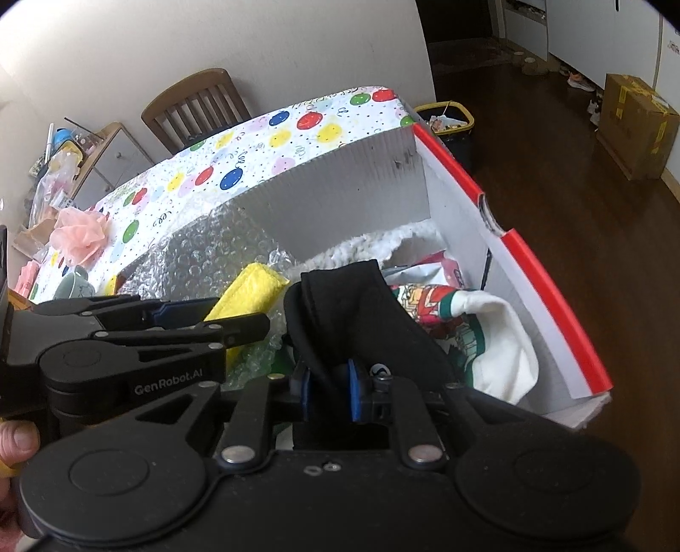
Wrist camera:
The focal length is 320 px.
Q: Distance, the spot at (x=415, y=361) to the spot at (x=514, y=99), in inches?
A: Around 77.9 inches.
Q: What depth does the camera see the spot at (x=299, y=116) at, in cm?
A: Around 45.1 centimeters.
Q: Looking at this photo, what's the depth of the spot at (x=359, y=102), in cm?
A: Around 42.2 centimeters.
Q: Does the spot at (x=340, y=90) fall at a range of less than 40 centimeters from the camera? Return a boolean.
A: False
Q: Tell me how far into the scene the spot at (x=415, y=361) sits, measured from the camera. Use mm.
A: Around 141 millimeters.
